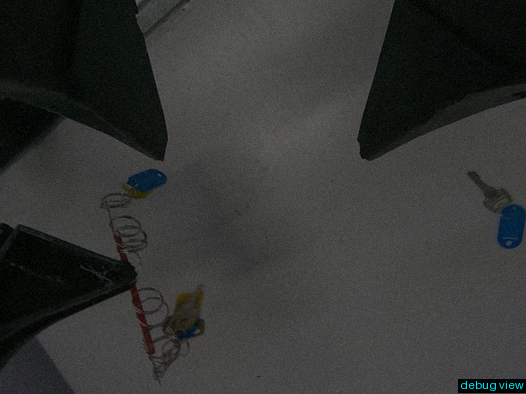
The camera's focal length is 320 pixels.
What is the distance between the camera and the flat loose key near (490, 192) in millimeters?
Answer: 333 millimetres
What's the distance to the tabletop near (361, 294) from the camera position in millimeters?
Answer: 399 millimetres
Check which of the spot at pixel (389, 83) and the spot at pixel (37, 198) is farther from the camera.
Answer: The spot at pixel (37, 198)
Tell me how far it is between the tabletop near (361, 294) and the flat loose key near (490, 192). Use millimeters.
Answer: 184 millimetres
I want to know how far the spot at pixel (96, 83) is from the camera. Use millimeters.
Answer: 85 millimetres
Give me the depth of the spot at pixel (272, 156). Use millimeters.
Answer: 386 millimetres
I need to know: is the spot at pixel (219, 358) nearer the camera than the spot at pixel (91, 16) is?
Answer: No
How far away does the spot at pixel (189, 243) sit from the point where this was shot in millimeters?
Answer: 449 millimetres
